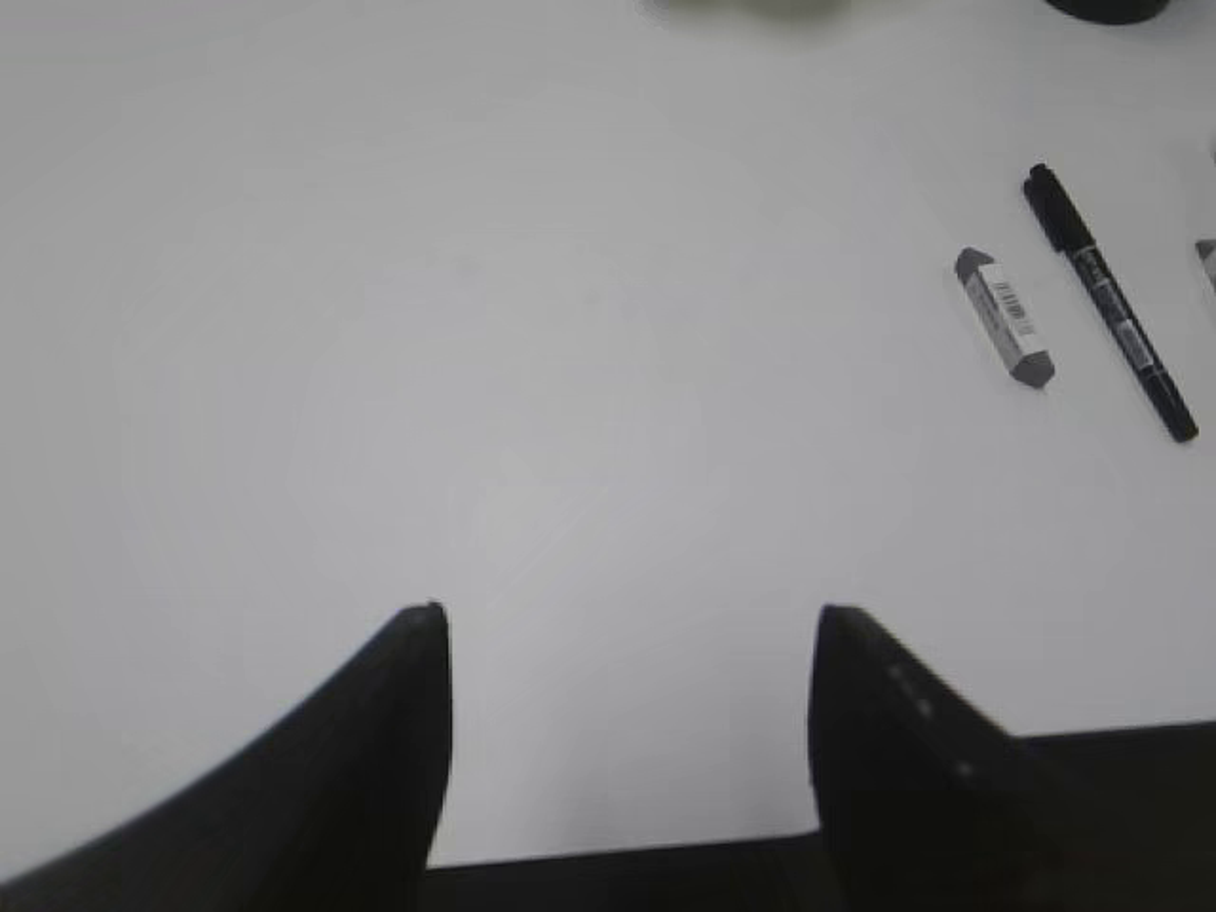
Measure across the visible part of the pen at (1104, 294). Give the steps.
Physical span ≈ 13.6 cm
Opposite edges: (1030, 171), (1191, 439)
Span in the image = √((1191 − 1030)² + (439 − 171)²) = 313 px
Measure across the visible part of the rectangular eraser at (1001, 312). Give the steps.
Physical span ≈ 6.4 cm
Opposite edges: (967, 250), (1042, 386)
Span in the image = √((1042 − 967)² + (386 − 250)²) = 155 px
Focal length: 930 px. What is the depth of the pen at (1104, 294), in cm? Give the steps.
Distance = focal length × physical span ÷ span in the image = 930 × 13.6 ÷ 313 = 40.4 cm
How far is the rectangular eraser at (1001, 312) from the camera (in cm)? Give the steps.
Distance = focal length × physical span ÷ span in the image = 930 × 6.4 ÷ 155 = 38.4 cm
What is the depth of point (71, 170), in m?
0.425
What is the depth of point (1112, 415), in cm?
37.5
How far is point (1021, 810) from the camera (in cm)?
7.4
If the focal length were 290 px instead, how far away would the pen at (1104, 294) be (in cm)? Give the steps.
Distance = focal length × physical span ÷ span in the image = 290 × 13.6 ÷ 313 = 12.6 cm
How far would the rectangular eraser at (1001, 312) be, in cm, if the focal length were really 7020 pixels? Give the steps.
Distance = focal length × physical span ÷ span in the image = 7020 × 6.4 ÷ 155 = 289.9 cm
